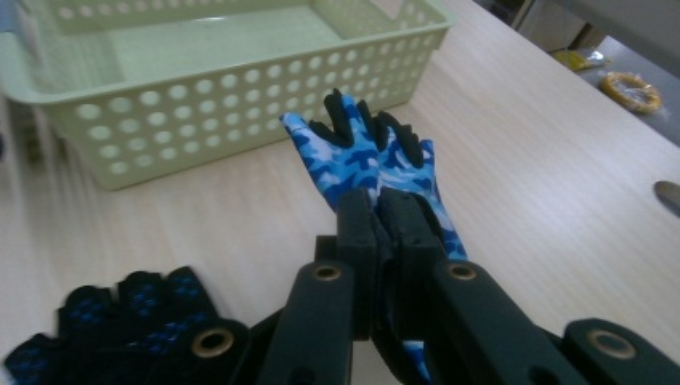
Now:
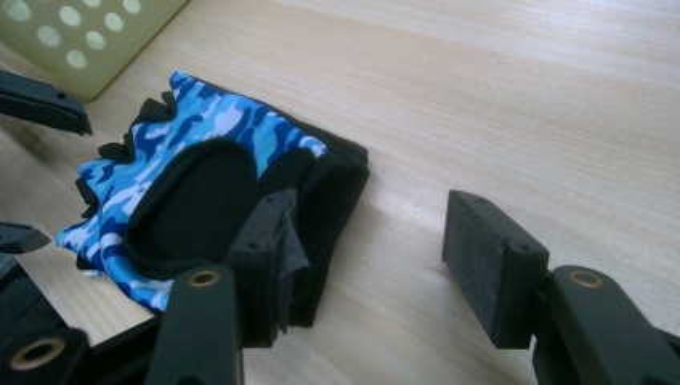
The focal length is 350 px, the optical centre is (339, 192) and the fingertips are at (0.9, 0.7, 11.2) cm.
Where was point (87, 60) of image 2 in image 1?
[127, 170]
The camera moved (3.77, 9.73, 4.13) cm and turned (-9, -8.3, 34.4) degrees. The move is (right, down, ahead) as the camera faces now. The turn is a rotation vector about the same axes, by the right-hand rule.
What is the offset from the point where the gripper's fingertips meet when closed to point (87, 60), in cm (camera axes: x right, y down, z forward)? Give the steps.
In image 1: (127, 170)
Lens distortion: small
Without the rotation = (127, 170) rotated by (9, 8.3, -34.4) degrees = (196, 222)
Disparity in y = 222 - 60 = 162 px
Pixels from centre = 222 - 192 = 30 px
Depth = (focal length · move down - pixels from centre · move ahead) / disparity = (350 · 9.73 - 30 · 4.13) / 162 = (3405.5 - 123.9) / 162 = 3281.6 / 162 = 20.3 cm
Right of the camera ≈ -14.8 cm
Down from the camera ≈ -7.8 cm
Offset = (right, down, depth) - fingertips = (-14.8, -7.8, 20.3) - (0.9, 0.7, 11.2) = (-15.7, -8.5, 9.1) cm
Between the fingers? no
